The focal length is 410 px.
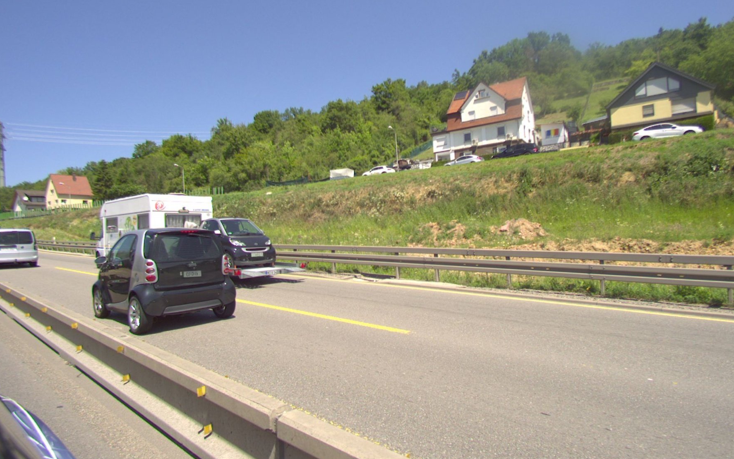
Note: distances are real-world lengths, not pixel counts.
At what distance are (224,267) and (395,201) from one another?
30.2 m

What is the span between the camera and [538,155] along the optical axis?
34.9m

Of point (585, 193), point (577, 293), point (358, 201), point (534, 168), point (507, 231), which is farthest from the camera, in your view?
point (358, 201)

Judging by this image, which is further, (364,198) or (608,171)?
(364,198)

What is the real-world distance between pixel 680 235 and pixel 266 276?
512 inches

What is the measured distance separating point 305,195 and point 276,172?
107ft

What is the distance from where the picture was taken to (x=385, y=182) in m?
41.9

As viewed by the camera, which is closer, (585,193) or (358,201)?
(585,193)

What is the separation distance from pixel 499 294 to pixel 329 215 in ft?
96.9

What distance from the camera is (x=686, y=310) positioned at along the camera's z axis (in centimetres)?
687

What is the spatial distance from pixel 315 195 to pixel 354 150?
28.6m

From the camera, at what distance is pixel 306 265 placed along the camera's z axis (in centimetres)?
1175

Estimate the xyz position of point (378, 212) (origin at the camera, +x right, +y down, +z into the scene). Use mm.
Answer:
(978, -1375, 35463)

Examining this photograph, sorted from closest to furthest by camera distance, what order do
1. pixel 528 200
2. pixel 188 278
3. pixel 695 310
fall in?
pixel 188 278, pixel 695 310, pixel 528 200

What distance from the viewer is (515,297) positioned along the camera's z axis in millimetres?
8670

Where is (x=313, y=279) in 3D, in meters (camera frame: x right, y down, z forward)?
(-1.62, 1.48, 12.59)

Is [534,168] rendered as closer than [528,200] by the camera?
No

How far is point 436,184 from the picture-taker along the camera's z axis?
36.1 m

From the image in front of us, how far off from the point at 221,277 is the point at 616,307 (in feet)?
22.3

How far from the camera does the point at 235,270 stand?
565cm

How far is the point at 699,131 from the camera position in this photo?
31341mm

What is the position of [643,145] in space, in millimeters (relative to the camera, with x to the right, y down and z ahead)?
(20252, -6026, 30276)

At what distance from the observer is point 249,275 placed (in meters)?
5.82
